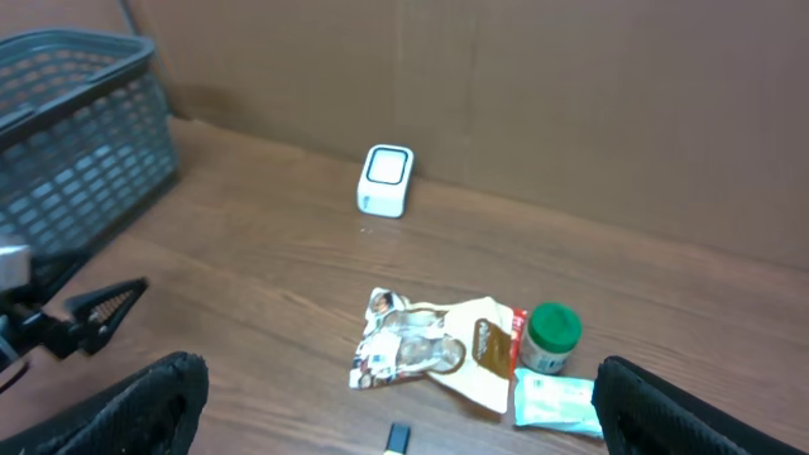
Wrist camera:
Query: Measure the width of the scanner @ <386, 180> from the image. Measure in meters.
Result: 0.093 meters
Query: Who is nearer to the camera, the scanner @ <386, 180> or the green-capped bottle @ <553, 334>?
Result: the green-capped bottle
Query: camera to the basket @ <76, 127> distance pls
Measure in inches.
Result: 24.4 inches
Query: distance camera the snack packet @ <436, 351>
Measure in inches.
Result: 21.4 inches
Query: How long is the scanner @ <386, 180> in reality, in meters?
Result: 0.141 meters
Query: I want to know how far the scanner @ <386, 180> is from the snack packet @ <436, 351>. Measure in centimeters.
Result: 34.8 centimeters
